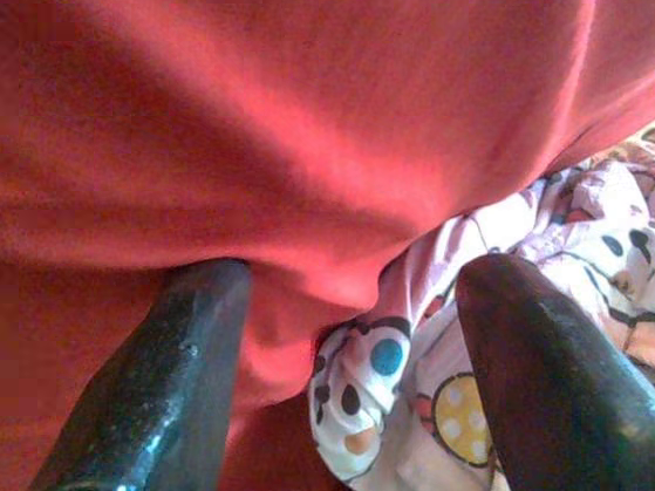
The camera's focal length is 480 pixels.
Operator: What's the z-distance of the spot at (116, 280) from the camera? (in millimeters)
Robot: 91 millimeters
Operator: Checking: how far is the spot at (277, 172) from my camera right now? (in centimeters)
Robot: 8 centimeters
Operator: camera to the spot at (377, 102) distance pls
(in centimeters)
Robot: 9 centimeters
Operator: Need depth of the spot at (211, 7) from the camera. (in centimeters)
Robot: 6 centimeters
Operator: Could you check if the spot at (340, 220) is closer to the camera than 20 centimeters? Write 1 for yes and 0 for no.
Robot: 1
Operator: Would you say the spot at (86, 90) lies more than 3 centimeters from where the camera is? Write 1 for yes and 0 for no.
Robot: 1
